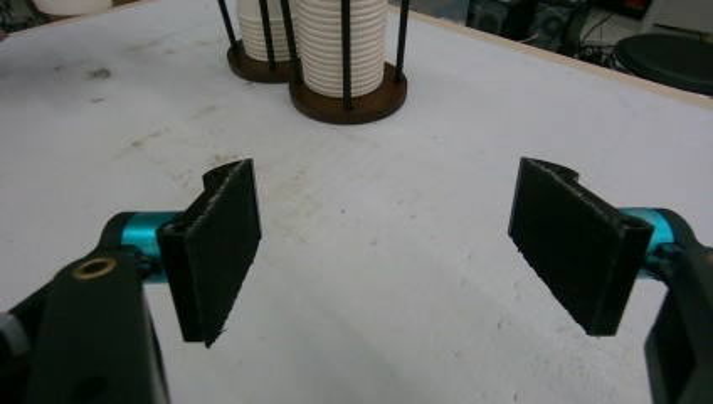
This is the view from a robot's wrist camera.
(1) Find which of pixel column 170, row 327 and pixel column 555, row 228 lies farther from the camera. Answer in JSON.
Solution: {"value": "pixel column 170, row 327"}
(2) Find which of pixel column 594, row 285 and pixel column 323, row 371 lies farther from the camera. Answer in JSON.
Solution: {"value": "pixel column 323, row 371"}
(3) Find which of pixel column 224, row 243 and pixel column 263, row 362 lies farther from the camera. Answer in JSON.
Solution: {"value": "pixel column 263, row 362"}
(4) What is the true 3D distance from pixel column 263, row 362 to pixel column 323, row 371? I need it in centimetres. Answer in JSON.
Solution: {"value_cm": 2.9}
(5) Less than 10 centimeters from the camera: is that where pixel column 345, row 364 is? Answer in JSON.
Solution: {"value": false}
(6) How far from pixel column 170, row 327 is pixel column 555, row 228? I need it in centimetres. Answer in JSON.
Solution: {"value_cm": 17.8}
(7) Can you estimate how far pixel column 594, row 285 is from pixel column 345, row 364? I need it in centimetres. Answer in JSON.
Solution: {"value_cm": 12.2}
